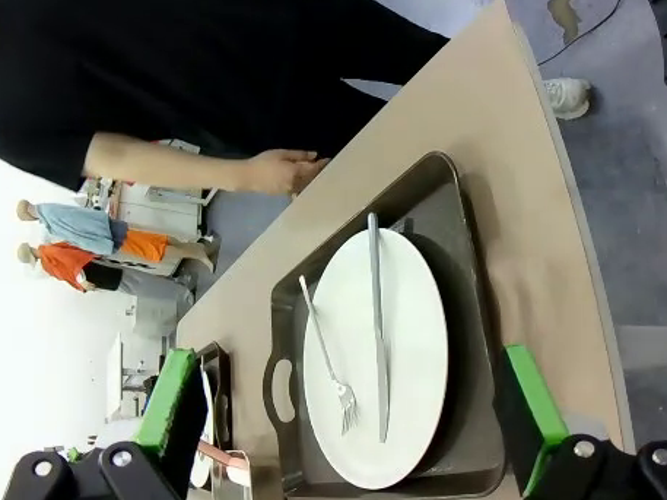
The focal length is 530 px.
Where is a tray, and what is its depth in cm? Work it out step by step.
Pixel: (423, 203)
Edges: (372, 201), (387, 499)
Span in the image = sqrt((387 - 372)^2 + (499 - 201)^2) = 298 px
True span ≈ 29.5 cm
Distance from the camera = focal length * true span / span in the image = 530 * 29.5 / 298 = 52.5 cm
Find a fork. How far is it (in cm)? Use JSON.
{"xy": [346, 394], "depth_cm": 55.0}
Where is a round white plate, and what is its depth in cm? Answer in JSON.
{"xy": [371, 465], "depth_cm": 48.4}
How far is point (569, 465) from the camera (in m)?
0.088
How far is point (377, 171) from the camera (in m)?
0.588
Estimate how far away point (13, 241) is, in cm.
435.9
